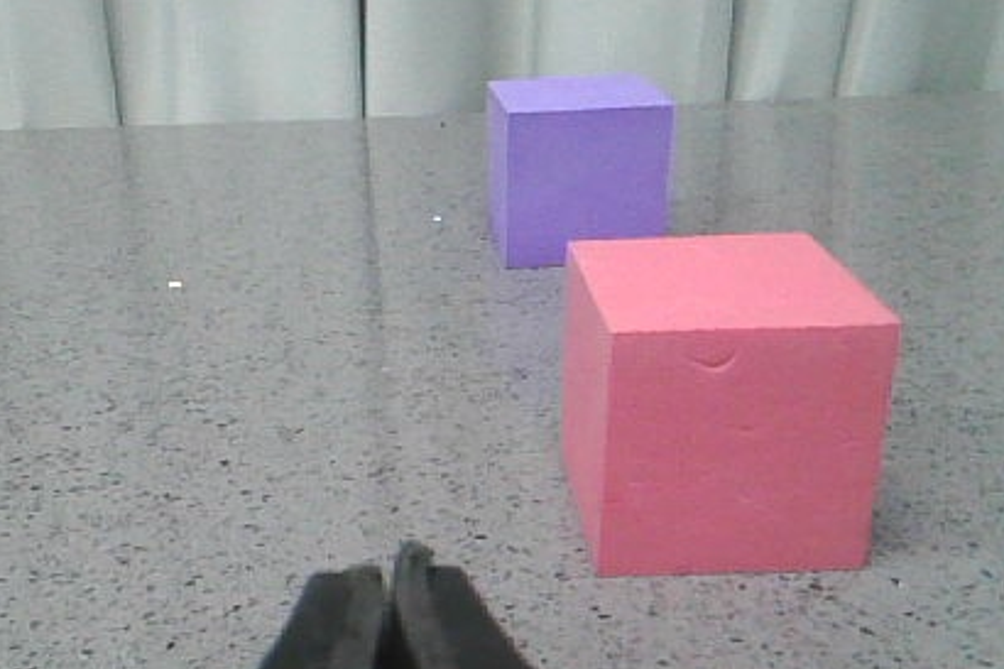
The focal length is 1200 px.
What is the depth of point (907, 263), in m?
0.45
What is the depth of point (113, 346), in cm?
40.2
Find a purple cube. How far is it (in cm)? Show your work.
Position in the image: (581, 143)
Edges: (491, 172), (668, 167)
Size in pixels = √((668 − 491)² + (172 − 167)²) = 177 px
Physical size ≈ 6.5 cm
Depth = focal length × physical size ÷ size in pixels = 1200 × 6.5 ÷ 177 = 44.1 cm
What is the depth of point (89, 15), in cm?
67.8
